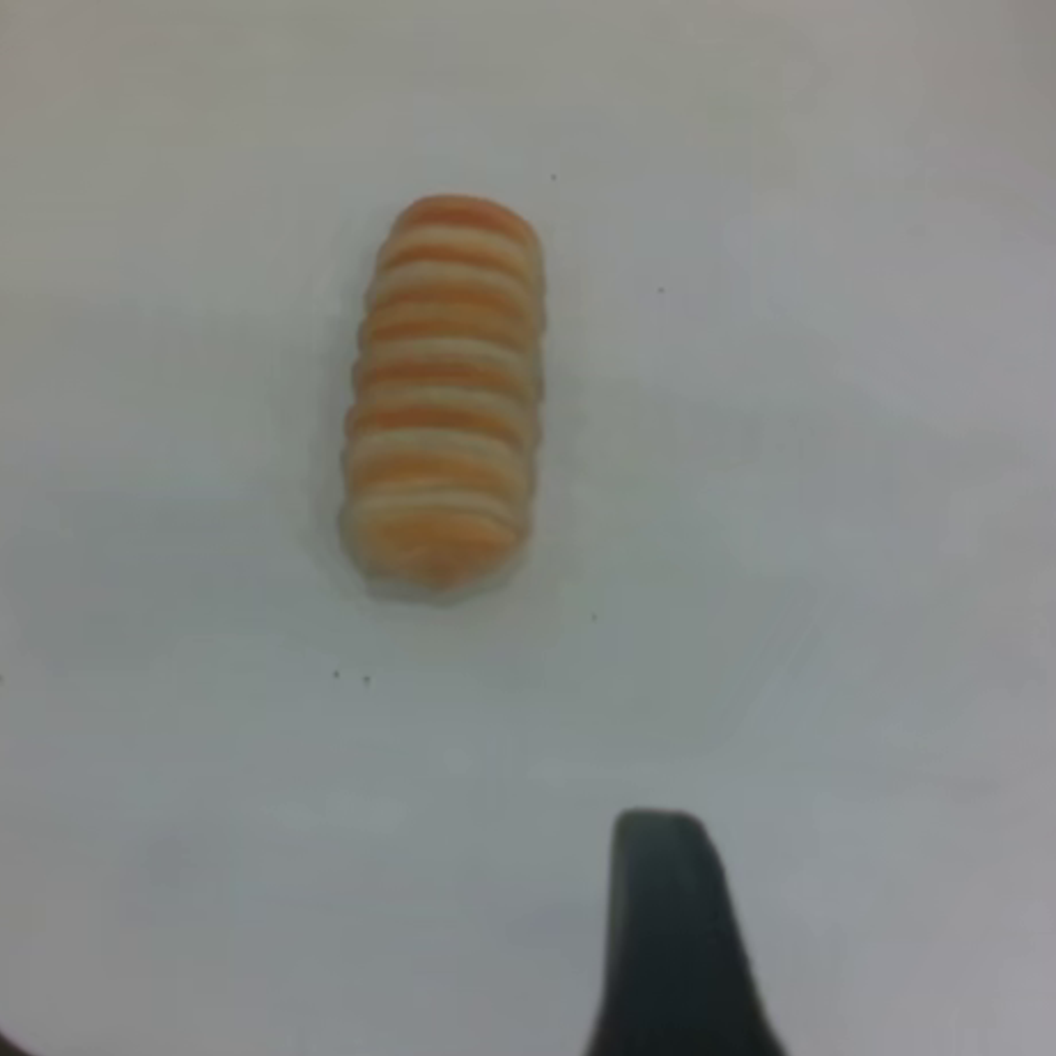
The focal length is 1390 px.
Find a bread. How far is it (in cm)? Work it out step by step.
Position in the image: (441, 418)
Edges: (354, 384), (537, 400)
Size in the image = √((537 − 354)² + (400 − 384)²) = 184 px
True size ≈ 6.2 cm
Depth = focal length × true size ÷ size in the image = 1390 × 6.2 ÷ 184 = 46.8 cm
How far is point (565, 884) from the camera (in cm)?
42.8
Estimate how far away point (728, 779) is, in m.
0.45
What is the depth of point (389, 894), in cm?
42.4
